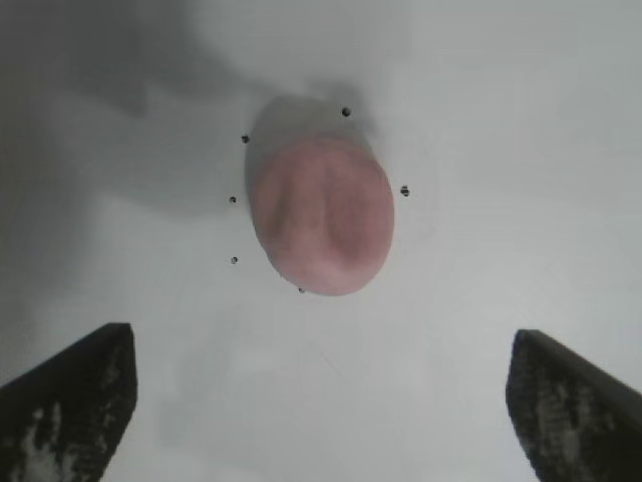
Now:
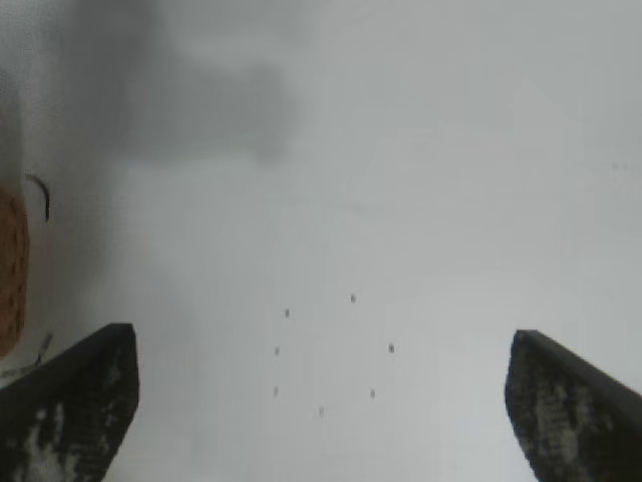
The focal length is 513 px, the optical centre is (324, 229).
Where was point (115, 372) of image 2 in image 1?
on the gripper
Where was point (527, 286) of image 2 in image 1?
[619, 135]
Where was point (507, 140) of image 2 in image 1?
out of view
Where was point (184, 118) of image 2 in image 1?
out of view
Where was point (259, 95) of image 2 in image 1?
out of view
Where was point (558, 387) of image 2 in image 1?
on the gripper
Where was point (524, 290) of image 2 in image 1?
[614, 141]
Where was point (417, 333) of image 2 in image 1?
[446, 211]
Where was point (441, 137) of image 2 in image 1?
out of view
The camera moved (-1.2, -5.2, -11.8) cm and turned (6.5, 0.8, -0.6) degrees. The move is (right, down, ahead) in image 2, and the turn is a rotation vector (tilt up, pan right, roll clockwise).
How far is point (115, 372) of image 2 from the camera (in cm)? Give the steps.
In image 1: it moves with the camera, so can't triangulate
Estimated depth ≈ 10.8 cm
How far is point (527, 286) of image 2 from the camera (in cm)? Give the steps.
In image 1: (619, 135)
Lens distortion: small
Without the rotation = (619, 135) rotated by (-6.5, -0.8, 0.6) degrees = (606, 198)
Shift in y = 198 − 286 = -88 px
Pixels from centre = 198 − 229 = -31 px
Depth = (focal length × move down − pixels from centre × move ahead) / shift = (513 × (-5.2) − (-31) × (-11.8)) / (-88) = (-2667.6 − 365.8) / (-88) = -3033.4 / (-88) = 34.5 cm
